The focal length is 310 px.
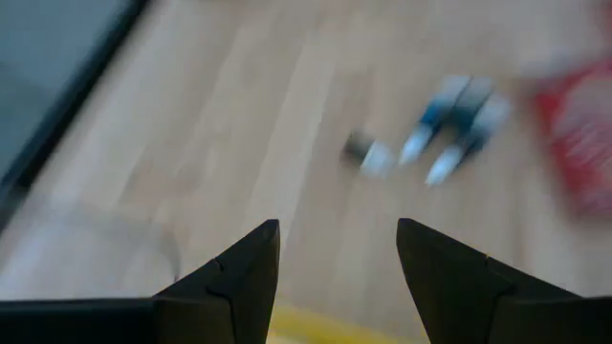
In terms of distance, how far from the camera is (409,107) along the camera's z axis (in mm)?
329

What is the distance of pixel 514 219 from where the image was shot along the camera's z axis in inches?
10.42

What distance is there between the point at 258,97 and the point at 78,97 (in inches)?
9.21

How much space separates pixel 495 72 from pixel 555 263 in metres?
0.204

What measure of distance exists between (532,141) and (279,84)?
269 mm

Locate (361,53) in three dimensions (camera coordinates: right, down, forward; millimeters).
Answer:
(64, -147, 372)

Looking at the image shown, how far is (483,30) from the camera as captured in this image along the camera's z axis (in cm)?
36.4

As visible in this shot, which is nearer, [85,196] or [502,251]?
[502,251]

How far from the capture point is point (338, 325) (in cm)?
24.6

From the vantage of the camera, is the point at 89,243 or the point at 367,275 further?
the point at 89,243

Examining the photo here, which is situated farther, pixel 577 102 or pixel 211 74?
pixel 211 74

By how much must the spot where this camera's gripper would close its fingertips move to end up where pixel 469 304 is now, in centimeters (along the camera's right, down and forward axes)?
(2.4, 0.9, -4.4)

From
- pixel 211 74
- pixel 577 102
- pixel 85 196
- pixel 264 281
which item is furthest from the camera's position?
pixel 211 74

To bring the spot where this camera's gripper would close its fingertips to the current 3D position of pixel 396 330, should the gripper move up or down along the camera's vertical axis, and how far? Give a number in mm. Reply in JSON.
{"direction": "down", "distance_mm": 102}

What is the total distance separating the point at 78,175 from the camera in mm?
346

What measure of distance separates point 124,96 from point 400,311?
0.398 m

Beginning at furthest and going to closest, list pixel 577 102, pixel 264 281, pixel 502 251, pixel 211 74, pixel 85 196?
1. pixel 211 74
2. pixel 85 196
3. pixel 577 102
4. pixel 502 251
5. pixel 264 281

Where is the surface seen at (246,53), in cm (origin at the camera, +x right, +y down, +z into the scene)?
(-8.0, -15.6, 39.7)

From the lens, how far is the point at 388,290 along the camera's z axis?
253 mm

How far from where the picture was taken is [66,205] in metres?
0.331

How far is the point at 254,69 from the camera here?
38.3 centimetres

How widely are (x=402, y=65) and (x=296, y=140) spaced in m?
0.153

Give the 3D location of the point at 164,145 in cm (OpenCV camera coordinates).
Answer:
(-16.2, -3.3, 34.9)

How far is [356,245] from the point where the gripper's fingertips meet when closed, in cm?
17.2

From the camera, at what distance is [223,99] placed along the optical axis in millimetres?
367

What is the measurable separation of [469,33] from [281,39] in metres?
0.228

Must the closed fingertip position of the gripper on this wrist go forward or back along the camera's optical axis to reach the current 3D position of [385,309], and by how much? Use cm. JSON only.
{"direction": "forward", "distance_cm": 13.8}
